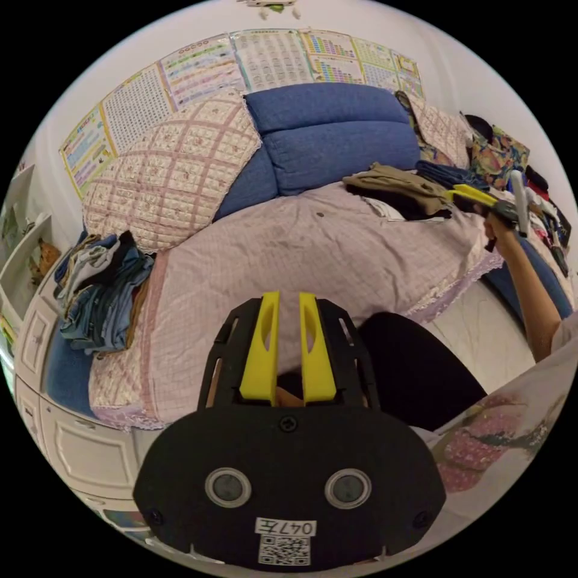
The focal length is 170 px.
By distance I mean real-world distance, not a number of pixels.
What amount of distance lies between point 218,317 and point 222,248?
1.236ft

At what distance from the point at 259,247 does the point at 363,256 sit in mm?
412

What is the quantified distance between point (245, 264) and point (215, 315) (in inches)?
9.11

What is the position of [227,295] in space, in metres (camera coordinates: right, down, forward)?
(-0.218, 0.000, 0.551)

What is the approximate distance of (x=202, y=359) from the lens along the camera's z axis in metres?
0.42

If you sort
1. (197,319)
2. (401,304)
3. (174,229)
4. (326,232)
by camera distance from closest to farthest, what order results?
(401,304)
(197,319)
(326,232)
(174,229)

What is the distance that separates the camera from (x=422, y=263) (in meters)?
0.48

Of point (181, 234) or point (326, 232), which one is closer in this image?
point (326, 232)

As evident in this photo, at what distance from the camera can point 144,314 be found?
2.044 feet

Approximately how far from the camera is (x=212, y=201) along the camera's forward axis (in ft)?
2.71

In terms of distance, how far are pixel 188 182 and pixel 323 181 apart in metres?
0.83

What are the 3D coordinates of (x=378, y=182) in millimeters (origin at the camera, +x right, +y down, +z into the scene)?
(462, -603, 718)

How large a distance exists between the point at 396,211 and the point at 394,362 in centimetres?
67.7

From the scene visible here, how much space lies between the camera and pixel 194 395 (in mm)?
367

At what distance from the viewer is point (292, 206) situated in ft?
2.81

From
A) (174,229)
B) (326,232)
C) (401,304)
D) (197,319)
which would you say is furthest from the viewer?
(174,229)

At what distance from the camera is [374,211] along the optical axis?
0.70 metres

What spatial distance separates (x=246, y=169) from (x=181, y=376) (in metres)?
1.05

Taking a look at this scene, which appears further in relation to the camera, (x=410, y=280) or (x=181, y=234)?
(x=181, y=234)

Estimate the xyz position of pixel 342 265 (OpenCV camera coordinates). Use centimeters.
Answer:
(16.5, -9.6, 53.8)

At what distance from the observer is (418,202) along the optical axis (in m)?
0.59

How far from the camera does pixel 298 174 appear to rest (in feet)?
2.97

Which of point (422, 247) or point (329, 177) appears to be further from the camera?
point (329, 177)
